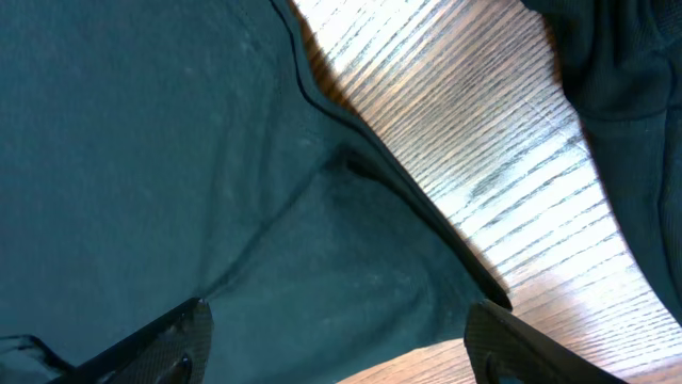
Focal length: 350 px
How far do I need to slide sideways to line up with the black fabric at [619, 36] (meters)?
0.094 meters right

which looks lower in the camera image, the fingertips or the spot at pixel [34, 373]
the spot at pixel [34, 373]

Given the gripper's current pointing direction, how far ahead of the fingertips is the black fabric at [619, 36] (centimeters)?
5.4 centimeters

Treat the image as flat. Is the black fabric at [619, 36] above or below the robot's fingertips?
above

